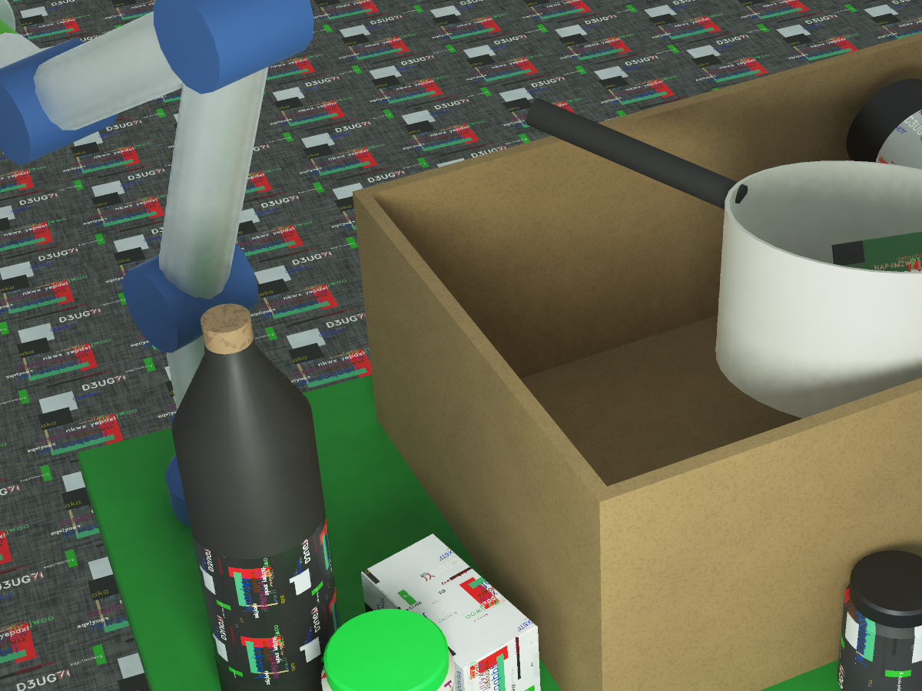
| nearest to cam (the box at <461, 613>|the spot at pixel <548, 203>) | the box at <461, 613> |
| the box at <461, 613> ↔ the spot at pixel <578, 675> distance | 9 centimeters |
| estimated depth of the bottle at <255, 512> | 114 centimeters |
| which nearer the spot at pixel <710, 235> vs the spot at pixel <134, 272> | the spot at pixel <134, 272> |
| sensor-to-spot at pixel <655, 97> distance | 383 centimeters |
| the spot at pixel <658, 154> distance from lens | 132 centimeters |
